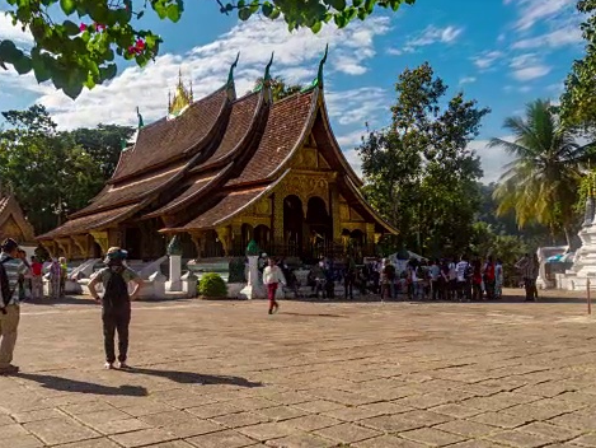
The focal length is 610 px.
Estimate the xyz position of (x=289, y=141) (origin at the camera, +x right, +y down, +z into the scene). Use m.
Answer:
(-0.31, -2.85, 21.32)

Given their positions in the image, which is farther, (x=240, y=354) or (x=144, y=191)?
(x=144, y=191)

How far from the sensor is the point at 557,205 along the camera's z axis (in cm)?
3232

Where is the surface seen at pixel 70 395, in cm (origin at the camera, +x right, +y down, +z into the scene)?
(-173, 130, 462)

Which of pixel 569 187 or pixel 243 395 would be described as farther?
pixel 569 187

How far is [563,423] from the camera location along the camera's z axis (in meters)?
3.77

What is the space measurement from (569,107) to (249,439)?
1832 centimetres

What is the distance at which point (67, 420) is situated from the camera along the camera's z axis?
3.86 m

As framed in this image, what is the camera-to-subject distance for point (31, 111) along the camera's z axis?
37.5m

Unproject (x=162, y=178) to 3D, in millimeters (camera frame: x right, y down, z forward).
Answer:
(-5810, -1927, 26041)

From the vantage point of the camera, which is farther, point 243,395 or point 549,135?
point 549,135

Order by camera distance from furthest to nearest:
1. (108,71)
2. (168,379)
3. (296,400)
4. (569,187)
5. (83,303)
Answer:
(569,187) > (83,303) > (168,379) > (296,400) > (108,71)

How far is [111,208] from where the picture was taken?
87.8 ft

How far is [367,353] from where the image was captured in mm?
6644

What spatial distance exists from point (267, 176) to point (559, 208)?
19133mm

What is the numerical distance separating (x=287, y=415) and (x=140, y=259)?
22634 mm

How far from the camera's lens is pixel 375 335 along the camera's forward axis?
27.4 ft

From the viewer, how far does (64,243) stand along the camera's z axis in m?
29.8

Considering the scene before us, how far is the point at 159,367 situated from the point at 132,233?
21.3m

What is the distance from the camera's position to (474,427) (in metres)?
3.71

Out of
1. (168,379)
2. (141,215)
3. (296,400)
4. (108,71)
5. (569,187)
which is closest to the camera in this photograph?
(108,71)

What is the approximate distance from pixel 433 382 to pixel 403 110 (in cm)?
2541

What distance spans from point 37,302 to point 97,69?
14623 mm
